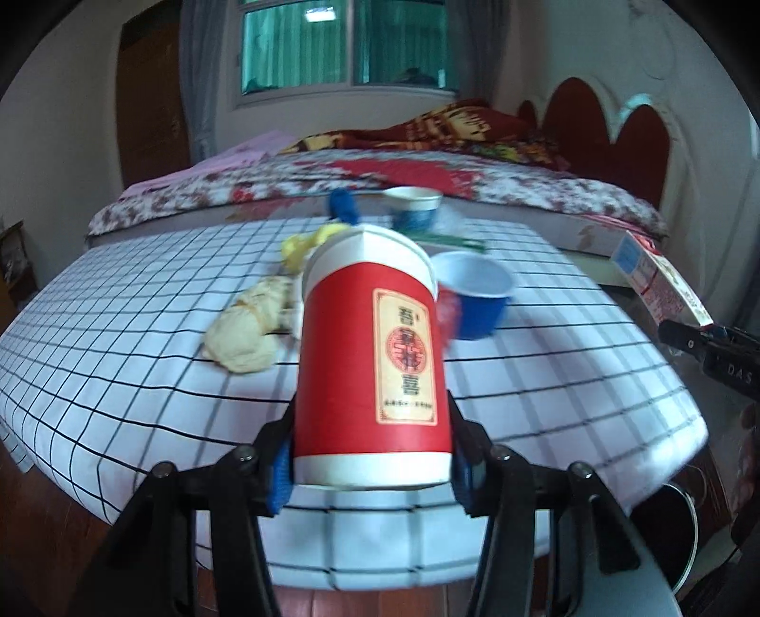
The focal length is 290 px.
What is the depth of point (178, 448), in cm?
15.4
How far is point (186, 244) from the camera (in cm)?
46.2
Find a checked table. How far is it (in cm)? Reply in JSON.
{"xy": [142, 360], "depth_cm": 22.0}
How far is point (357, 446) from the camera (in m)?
0.061
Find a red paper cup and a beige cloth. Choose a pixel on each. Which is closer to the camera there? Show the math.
Red paper cup: pixel (371, 360), depth: about 6.9 cm
Beige cloth: pixel (250, 327), depth: about 22.4 cm
Compare the depths: 6.9 < 22.4
Closer to the camera: red paper cup
